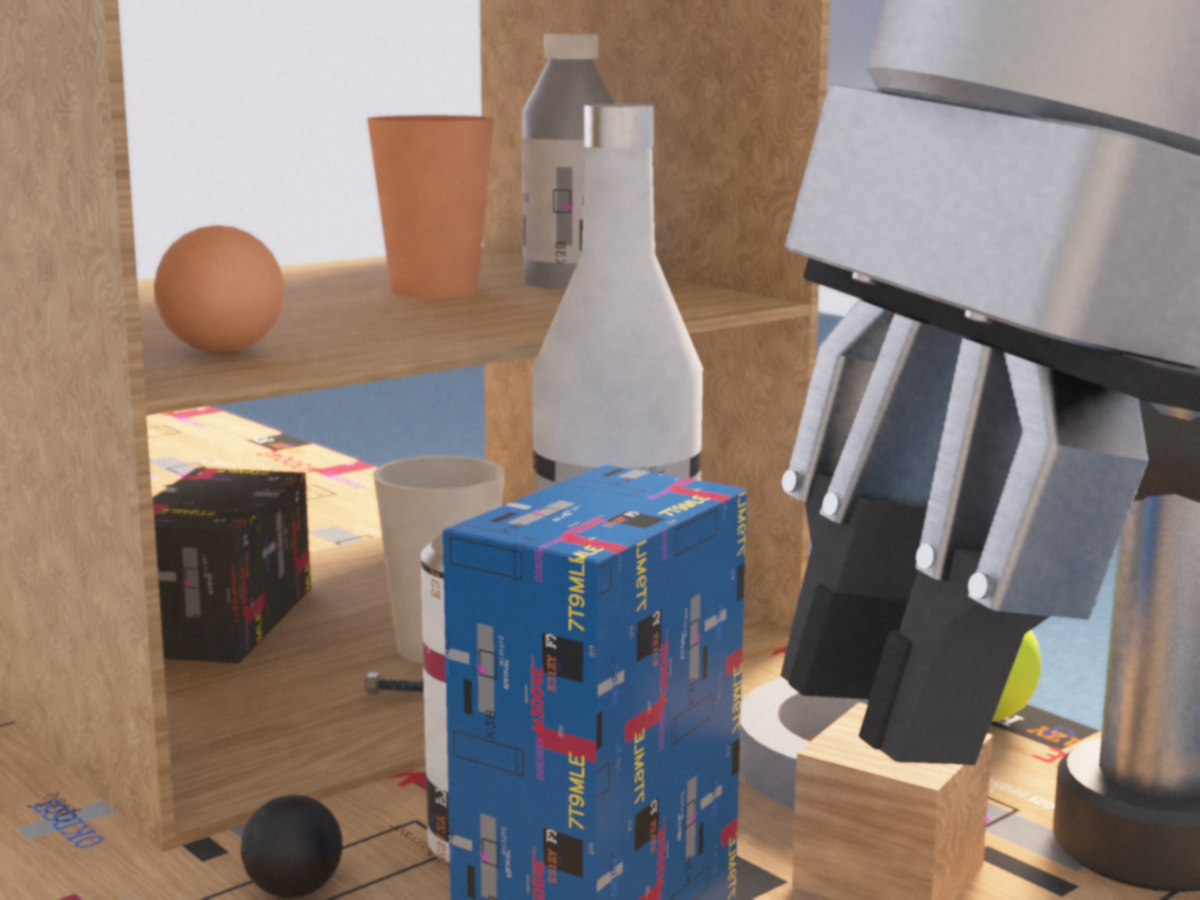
* **the ball located at [219, 289] camera range:** 694 millimetres
* **the cup located at [432, 199] range from camera:** 859 millimetres
* **the block located at [885, 820] camera distance:** 621 millimetres
* **depth to the bolt located at [391, 684]:** 821 millimetres
* **deeper of the spot at [214, 796] and the spot at [182, 666]:** the spot at [182, 666]
